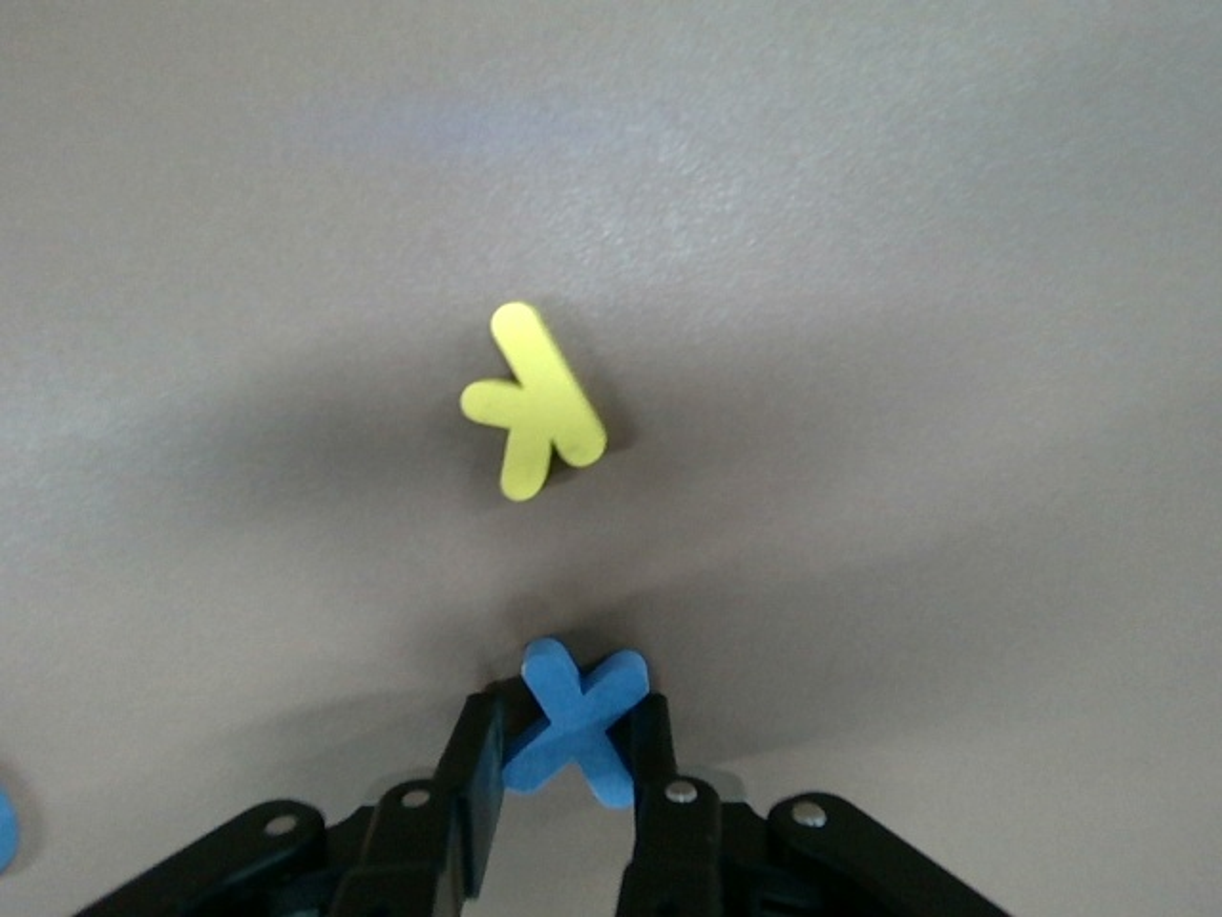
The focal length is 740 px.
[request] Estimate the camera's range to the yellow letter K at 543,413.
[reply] ~14.1 centimetres.
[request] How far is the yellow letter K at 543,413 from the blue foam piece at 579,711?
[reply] ~6.2 centimetres.
